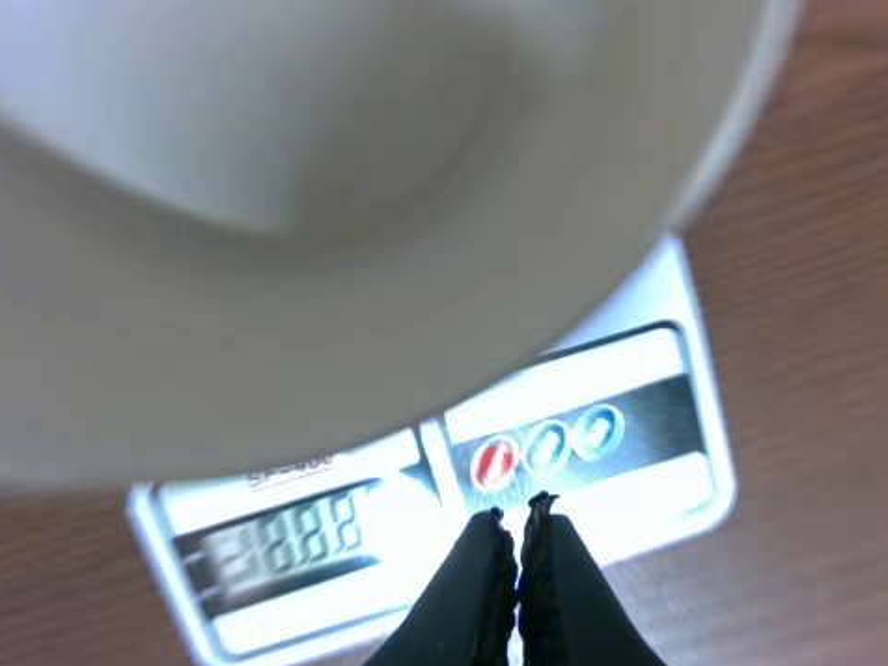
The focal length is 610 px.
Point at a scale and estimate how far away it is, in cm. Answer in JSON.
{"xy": [297, 549], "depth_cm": 15.5}
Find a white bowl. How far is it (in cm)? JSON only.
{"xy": [284, 206], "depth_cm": 13.6}
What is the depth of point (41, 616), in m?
0.17
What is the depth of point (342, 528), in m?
0.16
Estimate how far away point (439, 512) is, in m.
0.16
